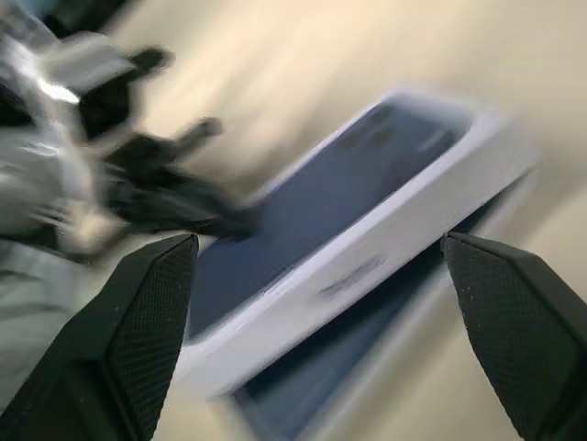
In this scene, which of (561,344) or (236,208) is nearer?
(561,344)

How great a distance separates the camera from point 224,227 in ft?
0.609

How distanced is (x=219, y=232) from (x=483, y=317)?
0.436 feet

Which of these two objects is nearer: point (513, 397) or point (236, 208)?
point (513, 397)

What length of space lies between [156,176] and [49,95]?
64 millimetres

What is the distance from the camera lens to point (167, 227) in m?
0.205

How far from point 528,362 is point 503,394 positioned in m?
0.012

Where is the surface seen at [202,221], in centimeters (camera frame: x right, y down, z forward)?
(-4.5, 0.1, 18.8)

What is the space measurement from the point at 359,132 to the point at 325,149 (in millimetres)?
27

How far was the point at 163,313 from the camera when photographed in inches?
2.97

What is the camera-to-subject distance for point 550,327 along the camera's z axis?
62 millimetres

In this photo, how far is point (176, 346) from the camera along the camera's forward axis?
0.083m

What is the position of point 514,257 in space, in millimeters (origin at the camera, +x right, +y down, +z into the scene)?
(47, 8, 75)

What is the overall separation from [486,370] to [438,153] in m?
0.085

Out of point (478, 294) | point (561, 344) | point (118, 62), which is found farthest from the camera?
point (118, 62)

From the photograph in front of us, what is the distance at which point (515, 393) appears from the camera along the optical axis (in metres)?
0.071

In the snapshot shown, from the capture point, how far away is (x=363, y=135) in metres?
0.184

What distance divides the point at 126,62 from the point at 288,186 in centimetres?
10.8

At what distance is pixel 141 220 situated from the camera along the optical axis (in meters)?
0.209

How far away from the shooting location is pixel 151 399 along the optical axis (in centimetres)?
6.7

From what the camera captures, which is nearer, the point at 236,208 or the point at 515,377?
the point at 515,377

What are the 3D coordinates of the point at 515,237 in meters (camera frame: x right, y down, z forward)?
(0.092, 0.007, 0.146)

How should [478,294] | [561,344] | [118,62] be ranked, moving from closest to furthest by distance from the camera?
[561,344] → [478,294] → [118,62]
